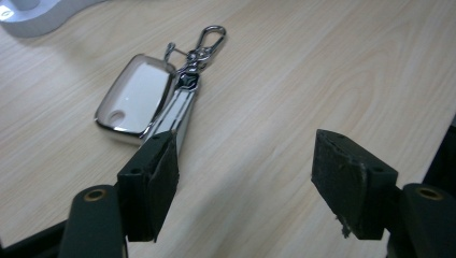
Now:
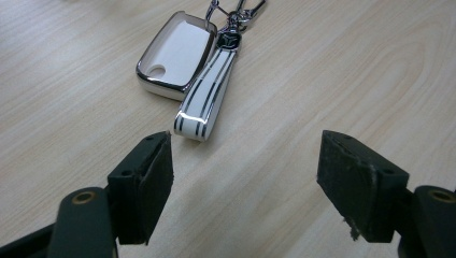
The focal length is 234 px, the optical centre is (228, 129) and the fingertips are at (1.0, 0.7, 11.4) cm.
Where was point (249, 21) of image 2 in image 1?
[208, 58]
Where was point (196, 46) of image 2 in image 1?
[155, 89]
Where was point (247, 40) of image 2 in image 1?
[207, 77]
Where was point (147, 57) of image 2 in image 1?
[108, 102]
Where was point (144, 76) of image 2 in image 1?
[103, 124]
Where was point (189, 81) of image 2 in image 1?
[148, 125]
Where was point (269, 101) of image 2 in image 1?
[228, 139]
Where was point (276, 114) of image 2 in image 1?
[236, 152]
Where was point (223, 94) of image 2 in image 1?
[183, 132]
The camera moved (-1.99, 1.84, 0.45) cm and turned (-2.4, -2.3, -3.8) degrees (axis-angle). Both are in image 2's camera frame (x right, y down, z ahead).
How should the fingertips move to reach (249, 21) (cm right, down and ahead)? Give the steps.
Same point in image 1: (208, 58)
Lens distortion: small
With the camera's turn undone = (208, 58) rotated by (2.4, 2.3, 3.8) degrees = (222, 46)
Shift in x = 222 - 249 = -27 px
Pixels from centre = 222 - 228 = -6 px
Depth = (focal length · move right - pixels from centre · move ahead) / shift = (234 · (-1.99) - (-6) · 0.45) / (-27) = (-465.66 - (-2.7)) / (-27) = -462.96 / (-27) = 17.1 cm
Right of the camera = (x - centre x) · depth / focal length = (249 - 228) · 17.1 / 234 = 1.5 cm
Down from the camera = (y - centre y) · depth / focal length = (21 - 129) · 17.1 / 234 = -7.9 cm
Offset = (right, down, depth) - fingertips = (1.5, -7.9, 17.1) - (1.0, 0.7, 11.4) = (0.5, -8.6, 5.7) cm
Between the fingers? no
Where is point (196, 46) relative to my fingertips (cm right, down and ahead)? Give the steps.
Same point in image 1: (155, 89)
Lens distortion: small
With the camera's turn undone = (155, 89) rotated by (2.4, 2.3, 3.8) degrees = (168, 75)
Shift in y = 75 - 46 = 29 px
Pixels from centre = 75 - 129 = -54 px
Depth = (focal length · move down - pixels from centre · move ahead) / shift = (234 · 1.84 - (-54) · 0.45) / 29 = (430.56 - (-24.3)) / 29 = 454.86 / 29 = 15.7 cm
Right of the camera = (x - centre x) · depth / focal length = (196 - 228) · 15.7 / 234 = -2.1 cm
Down from the camera = (y - centre y) · depth / focal length = (46 - 129) · 15.7 / 234 = -5.6 cm
Offset = (right, down, depth) - fingertips = (-2.1, -5.6, 15.7) - (1.0, 0.7, 11.4) = (-3.1, -6.3, 4.3) cm
Between the fingers? no
